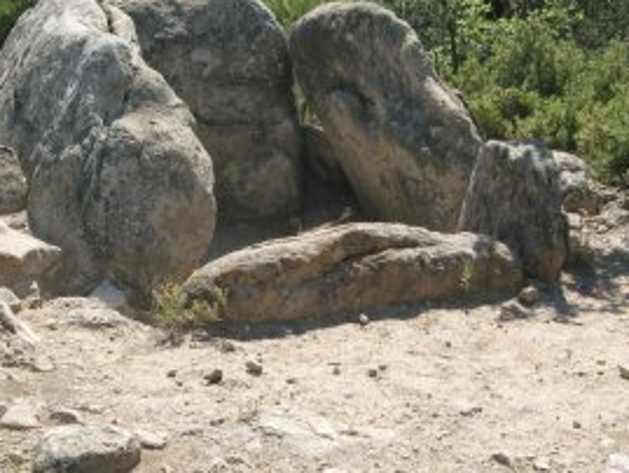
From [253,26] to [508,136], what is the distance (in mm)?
2081

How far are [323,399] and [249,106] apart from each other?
154 inches

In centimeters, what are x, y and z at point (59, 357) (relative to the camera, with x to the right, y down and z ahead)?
(-113, 53, 593)

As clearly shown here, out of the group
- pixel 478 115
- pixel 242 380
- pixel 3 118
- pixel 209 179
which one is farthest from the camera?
pixel 478 115

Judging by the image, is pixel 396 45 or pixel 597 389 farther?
pixel 396 45

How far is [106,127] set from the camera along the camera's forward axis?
7.45 meters

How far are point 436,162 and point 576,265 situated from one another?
3.90 feet

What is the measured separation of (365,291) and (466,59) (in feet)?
16.7

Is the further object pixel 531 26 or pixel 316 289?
pixel 531 26

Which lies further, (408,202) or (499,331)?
(408,202)

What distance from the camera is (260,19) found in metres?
9.44

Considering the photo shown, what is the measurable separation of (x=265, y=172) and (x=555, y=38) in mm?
3701

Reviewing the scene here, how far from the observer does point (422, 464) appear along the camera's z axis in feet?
16.6

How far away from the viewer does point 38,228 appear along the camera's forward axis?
7.51m

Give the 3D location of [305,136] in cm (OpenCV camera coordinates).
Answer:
(-7, -71, 959)

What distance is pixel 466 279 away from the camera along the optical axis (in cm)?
709

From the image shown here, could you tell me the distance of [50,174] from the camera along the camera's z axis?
7.64m

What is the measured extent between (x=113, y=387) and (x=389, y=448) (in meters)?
1.25

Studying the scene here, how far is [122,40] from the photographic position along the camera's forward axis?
814 cm

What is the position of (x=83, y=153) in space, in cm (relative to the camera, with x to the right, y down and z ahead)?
(-130, -47, 749)

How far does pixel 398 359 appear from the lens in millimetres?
6235

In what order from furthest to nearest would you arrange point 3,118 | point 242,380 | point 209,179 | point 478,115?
point 478,115 → point 3,118 → point 209,179 → point 242,380

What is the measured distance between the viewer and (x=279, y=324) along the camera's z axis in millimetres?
6696
